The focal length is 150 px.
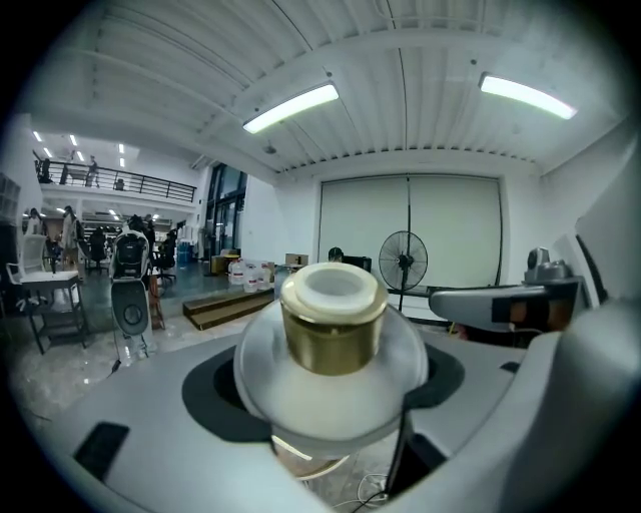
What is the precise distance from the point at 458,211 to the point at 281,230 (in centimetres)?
351.5

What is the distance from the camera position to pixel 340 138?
2032 millimetres

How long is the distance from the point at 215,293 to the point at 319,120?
3211 millimetres

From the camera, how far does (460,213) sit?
2039mm

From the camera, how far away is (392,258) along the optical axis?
2.017m

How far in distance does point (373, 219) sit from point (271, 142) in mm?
2239

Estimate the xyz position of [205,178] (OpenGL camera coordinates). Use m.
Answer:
(-5.210, 3.451, -5.281)

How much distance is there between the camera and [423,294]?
2336mm

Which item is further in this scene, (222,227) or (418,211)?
(222,227)

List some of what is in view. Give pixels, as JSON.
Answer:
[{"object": "gold collar", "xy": [332, 336]}]

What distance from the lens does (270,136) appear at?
1.966 metres

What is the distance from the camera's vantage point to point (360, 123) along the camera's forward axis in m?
1.659

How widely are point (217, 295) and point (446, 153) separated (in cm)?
461.1

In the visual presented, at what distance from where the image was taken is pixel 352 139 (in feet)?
6.672

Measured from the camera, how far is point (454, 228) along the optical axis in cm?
210.2

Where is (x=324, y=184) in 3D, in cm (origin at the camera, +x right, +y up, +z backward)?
(0.8, 155.4, -309.3)

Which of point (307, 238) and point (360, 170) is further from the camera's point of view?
point (307, 238)

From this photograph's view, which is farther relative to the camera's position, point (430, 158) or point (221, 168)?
point (221, 168)
